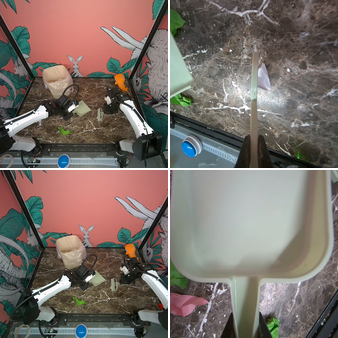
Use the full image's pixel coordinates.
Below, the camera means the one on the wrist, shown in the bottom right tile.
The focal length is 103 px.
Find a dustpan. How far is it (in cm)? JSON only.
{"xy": [244, 225], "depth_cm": 9.7}
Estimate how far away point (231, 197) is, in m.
0.10
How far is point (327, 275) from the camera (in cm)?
22.7
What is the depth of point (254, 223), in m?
0.10
